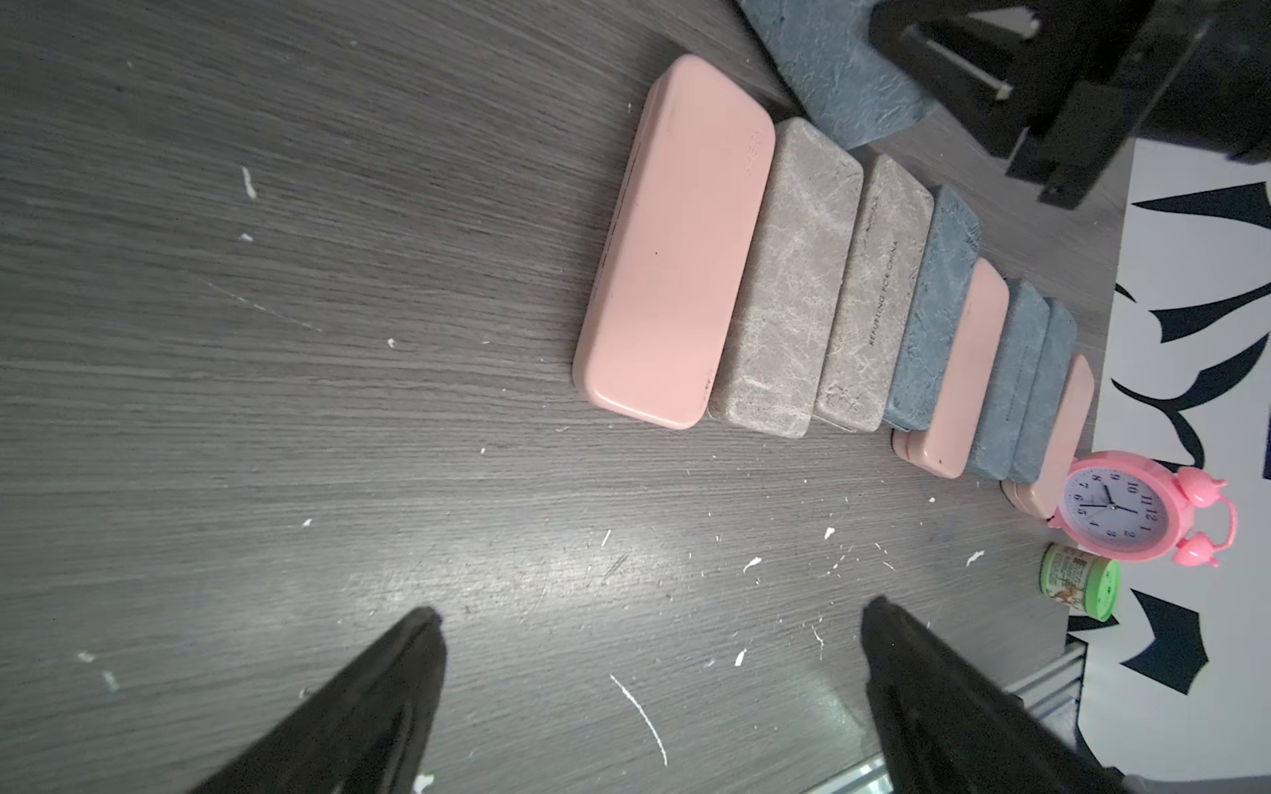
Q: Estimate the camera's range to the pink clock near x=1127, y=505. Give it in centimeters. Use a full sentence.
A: From the viewpoint of this photo, the pink clock near x=1127, y=505 is 47.4 cm away.
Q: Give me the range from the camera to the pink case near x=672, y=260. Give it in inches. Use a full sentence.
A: From the viewpoint of this photo, the pink case near x=672, y=260 is 8.1 in away.
